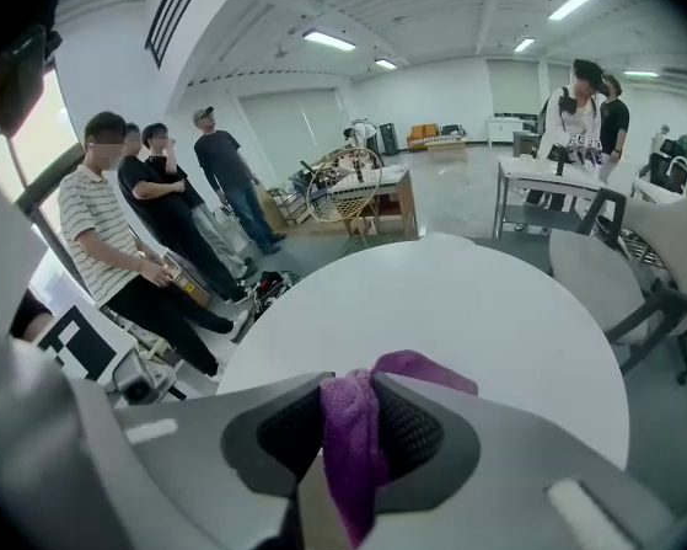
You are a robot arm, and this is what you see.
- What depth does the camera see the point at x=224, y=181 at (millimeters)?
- 1729 millimeters
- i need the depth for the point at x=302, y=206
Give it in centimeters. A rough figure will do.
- 333 centimeters
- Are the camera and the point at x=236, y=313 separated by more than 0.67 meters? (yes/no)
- Yes
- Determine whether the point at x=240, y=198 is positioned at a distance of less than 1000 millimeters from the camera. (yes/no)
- No
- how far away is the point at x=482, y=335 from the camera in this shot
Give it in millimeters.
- 165 millimeters
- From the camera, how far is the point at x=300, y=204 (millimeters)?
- 3292 millimeters
